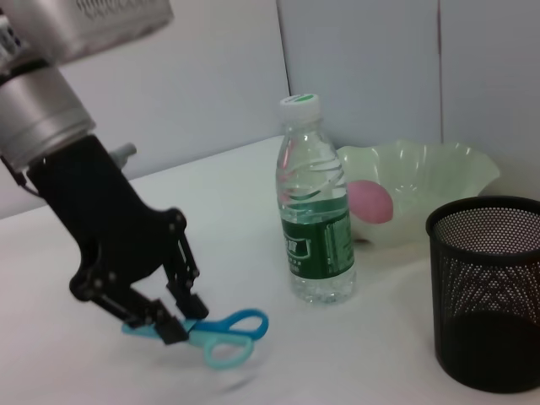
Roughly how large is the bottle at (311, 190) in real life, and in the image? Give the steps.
Real span ≈ 17.9 cm
Edges: (301, 95), (324, 303)
Apparent span = √((324 − 301)² + (303 − 95)²) = 209 px
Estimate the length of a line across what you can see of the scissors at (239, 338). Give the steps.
Real span ≈ 5.3 cm
Edges: (195, 346), (265, 334)
Apparent span = √((265 − 195)² + (346 − 334)²) = 71 px
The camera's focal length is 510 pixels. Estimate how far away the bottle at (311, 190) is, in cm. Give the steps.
Distance from the camera = focal length × real span ÷ apparent span = 510 × 17.9 ÷ 209 = 43.7 cm
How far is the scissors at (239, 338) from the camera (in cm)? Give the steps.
Distance from the camera = focal length × real span ÷ apparent span = 510 × 5.3 ÷ 71 = 38.1 cm
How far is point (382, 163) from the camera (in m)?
0.65
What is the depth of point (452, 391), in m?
0.34
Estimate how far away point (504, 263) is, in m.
0.29
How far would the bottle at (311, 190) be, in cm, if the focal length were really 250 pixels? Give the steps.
Distance from the camera = focal length × real span ÷ apparent span = 250 × 17.9 ÷ 209 = 21.4 cm
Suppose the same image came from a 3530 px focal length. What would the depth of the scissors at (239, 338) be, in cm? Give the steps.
Distance from the camera = focal length × real span ÷ apparent span = 3530 × 5.3 ÷ 71 = 263.5 cm
